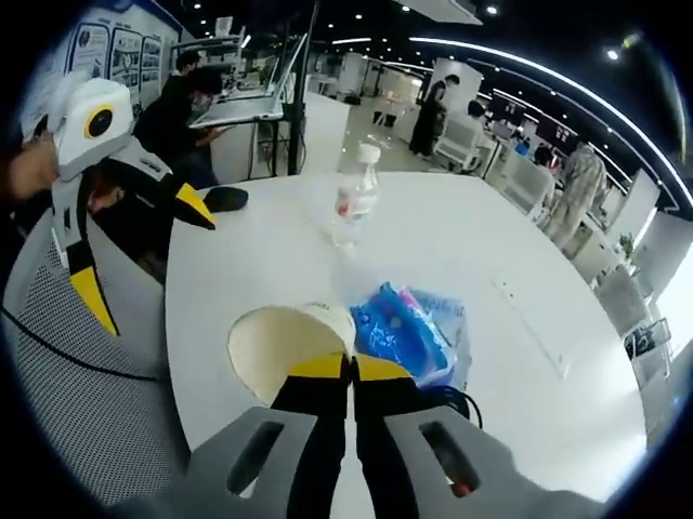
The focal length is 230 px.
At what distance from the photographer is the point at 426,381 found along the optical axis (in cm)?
21.9

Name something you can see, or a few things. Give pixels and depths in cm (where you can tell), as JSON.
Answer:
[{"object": "black cable", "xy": [463, 402]}, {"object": "blue packet", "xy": [401, 335], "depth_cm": 25.8}]

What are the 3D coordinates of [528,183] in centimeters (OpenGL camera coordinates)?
(181.2, 72.8, -170.4)

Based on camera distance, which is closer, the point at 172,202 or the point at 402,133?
the point at 172,202

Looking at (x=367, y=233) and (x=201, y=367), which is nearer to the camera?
(x=201, y=367)

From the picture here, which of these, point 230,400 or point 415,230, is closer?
point 230,400

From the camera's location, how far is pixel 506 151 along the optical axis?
2.854 m

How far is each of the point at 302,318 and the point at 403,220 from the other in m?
0.423

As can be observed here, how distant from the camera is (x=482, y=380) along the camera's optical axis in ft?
0.839

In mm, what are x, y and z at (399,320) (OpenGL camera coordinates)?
(60, -80, -267)

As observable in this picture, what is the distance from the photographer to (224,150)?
1530 mm

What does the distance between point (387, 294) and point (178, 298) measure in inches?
11.45

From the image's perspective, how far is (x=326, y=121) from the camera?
1700 mm

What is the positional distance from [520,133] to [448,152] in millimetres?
1540

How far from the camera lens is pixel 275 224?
403mm

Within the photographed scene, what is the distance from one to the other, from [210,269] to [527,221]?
1080 millimetres

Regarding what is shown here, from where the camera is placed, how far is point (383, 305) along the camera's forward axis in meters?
0.280

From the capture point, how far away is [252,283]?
1.001 feet
